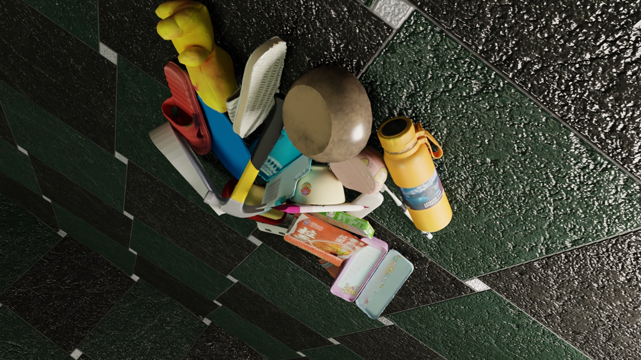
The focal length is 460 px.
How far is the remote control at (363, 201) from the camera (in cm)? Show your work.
Edge pixels: (350, 214), (380, 192)
True size across the line of sight ~ 8.4 cm
Apparent size = sqrt((380 - 350)**2 + (214 - 192)**2) = 37 px
Distance from the camera = focal length * true size / apparent size = 460 * 8.4 / 37 = 104.4 cm
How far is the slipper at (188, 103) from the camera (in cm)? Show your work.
Edge pixels: (169, 61), (201, 155)
True size across the line of sight ~ 21.9 cm
Apparent size = sqrt((201 - 169)**2 + (155 - 61)**2) = 99 px
Distance from the camera = focal length * true size / apparent size = 460 * 21.9 / 99 = 101.8 cm
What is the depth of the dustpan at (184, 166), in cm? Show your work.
Edge pixels: (151, 130), (224, 213)
True size across the line of sight ~ 26.6 cm
Apparent size = sqrt((224 - 151)**2 + (213 - 130)**2) = 111 px
Distance from the camera = focal length * true size / apparent size = 460 * 26.6 / 111 = 110.2 cm
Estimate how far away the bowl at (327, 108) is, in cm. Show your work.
Edge pixels: (327, 66), (327, 162)
True size across the line of sight ~ 16.0 cm
Apparent size = 162 - 66 = 96 px
Distance from the camera = focal length * true size / apparent size = 460 * 16.0 / 96 = 76.7 cm
